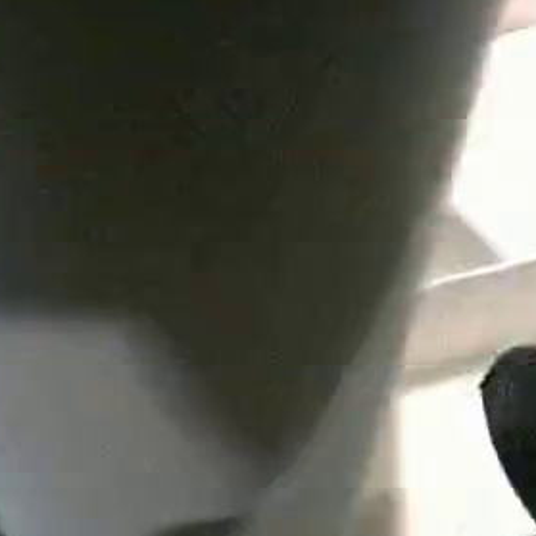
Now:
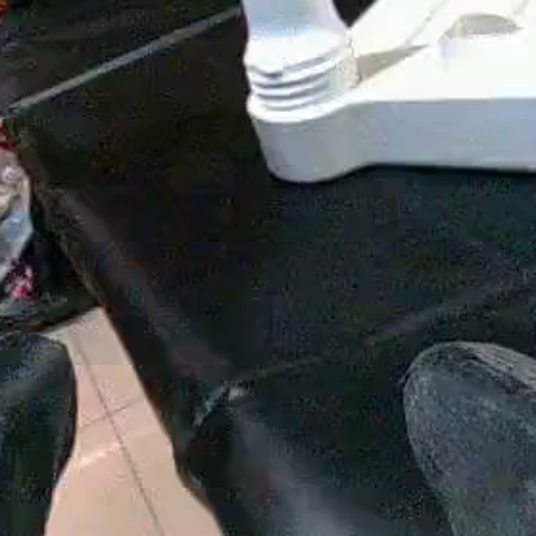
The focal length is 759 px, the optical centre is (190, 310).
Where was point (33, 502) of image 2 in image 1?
on the gripper
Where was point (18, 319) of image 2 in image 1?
out of view
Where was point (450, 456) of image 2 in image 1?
on the gripper
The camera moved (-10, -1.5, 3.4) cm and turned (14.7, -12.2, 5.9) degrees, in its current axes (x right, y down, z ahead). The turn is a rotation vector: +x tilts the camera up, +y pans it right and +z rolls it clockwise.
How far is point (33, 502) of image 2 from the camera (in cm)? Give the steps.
In image 1: it moves with the camera, so can't triangulate
Depth ≈ 8.6 cm
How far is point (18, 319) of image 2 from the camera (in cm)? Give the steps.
In image 1: out of view, so can't triangulate
Depth ≈ 135.7 cm
